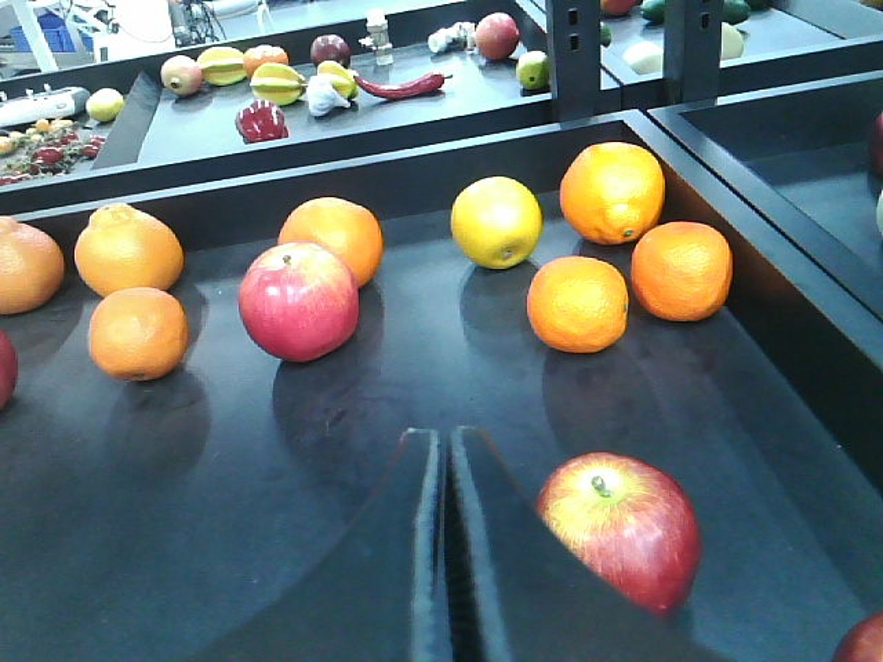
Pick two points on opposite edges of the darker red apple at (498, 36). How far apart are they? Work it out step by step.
Physical span ≈ 7.9 cm
Edges: (475, 36), (519, 36)
Apparent span = 519 - 475 = 44 px
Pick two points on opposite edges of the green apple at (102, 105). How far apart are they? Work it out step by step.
Physical span ≈ 7.1 cm
Edges: (91, 117), (118, 91)
Apparent span = √((118 - 91)² + (117 - 91)²) = 37 px
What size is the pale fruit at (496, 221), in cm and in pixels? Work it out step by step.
Physical span ≈ 8.3 cm
Edges: (496, 177), (496, 268)
Apparent span = 268 - 177 = 91 px
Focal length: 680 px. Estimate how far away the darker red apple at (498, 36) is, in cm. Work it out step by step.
Depth = focal length · physical span / apparent span = 680 · 7.9 / 44 = 122.1 cm
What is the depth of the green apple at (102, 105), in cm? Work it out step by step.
Depth = focal length · physical span / apparent span = 680 · 7.1 / 37 = 130.5 cm
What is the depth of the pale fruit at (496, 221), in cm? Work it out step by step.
Depth = focal length · physical span / apparent span = 680 · 8.3 / 91 = 62.0 cm
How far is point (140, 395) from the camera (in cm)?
56.7
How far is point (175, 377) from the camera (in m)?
0.580
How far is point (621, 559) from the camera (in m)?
0.292
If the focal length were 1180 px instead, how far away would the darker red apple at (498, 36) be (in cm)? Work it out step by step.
Depth = focal length · physical span / apparent span = 1180 · 7.9 / 44 = 211.9 cm
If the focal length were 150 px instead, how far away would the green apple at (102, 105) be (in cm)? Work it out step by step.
Depth = focal length · physical span / apparent span = 150 · 7.1 / 37 = 28.8 cm
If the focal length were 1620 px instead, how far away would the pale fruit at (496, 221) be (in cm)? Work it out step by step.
Depth = focal length · physical span / apparent span = 1620 · 8.3 / 91 = 147.8 cm
